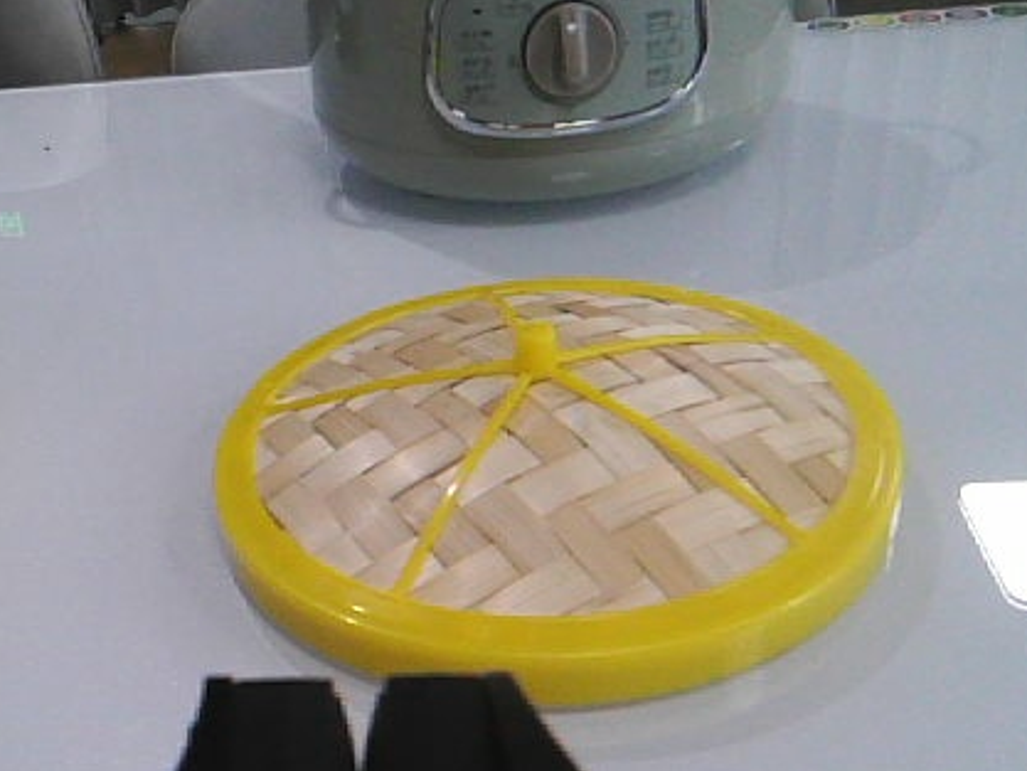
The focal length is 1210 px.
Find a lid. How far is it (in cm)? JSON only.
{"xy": [552, 481], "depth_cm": 35.7}
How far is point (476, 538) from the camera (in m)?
0.347
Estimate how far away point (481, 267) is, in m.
0.558
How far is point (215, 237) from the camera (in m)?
0.619
